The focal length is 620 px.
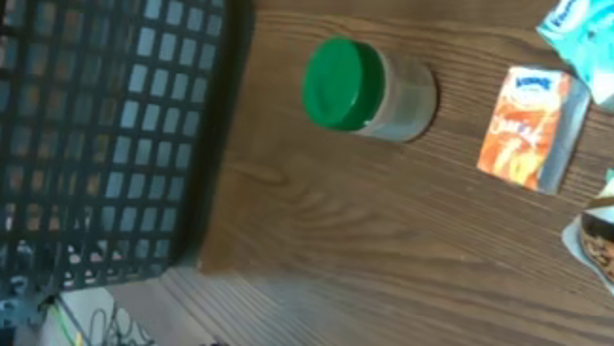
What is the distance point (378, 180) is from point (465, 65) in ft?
0.40

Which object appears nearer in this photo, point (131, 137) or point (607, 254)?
point (607, 254)

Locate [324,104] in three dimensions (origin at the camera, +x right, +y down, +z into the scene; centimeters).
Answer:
(1.4, -4.9, 44.7)

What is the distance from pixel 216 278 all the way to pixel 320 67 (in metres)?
0.34

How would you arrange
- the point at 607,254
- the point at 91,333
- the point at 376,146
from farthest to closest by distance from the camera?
the point at 91,333, the point at 376,146, the point at 607,254

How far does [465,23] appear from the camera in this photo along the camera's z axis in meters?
0.46

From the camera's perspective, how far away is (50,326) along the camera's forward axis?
3772 millimetres

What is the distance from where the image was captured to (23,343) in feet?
13.40

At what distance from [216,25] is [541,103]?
1.300 feet

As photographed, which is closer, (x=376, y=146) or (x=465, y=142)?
(x=465, y=142)

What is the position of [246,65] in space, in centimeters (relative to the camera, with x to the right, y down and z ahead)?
(-6.4, -12.1, 70.2)

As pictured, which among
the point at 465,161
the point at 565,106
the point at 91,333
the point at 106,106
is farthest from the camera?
the point at 91,333

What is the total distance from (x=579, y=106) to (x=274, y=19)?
384 millimetres

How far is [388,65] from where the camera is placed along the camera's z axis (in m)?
0.43

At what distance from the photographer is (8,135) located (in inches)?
22.39

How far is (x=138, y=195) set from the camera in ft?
2.19

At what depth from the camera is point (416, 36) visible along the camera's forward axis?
1.630 ft

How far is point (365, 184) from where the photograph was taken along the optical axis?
1.729ft

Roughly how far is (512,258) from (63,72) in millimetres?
423

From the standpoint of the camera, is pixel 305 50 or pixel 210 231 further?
pixel 210 231

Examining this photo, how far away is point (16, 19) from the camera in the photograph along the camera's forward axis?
0.54 metres

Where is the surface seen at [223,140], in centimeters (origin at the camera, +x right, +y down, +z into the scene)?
(-9.0, -3.6, 71.3)

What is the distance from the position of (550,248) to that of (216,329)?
0.42 meters
